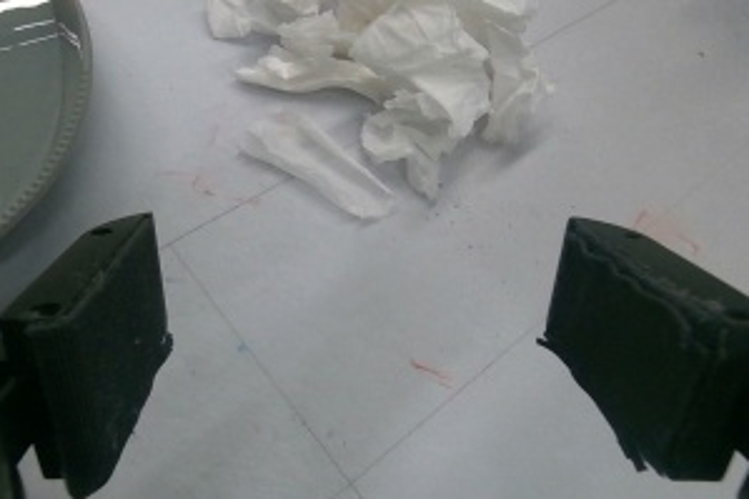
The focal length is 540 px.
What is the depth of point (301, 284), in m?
0.167
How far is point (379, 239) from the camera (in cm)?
17.8
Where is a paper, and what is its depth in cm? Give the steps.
Position in the image: (286, 144)
Edges: (256, 124), (392, 204)
Size in pixels = √((392 − 256)² + (204 − 124)²) = 158 px
Actual size ≈ 5.6 cm
Distance = focal length × actual size / size in pixels = 540 × 5.6 / 158 = 19.1 cm
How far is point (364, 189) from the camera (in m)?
0.187
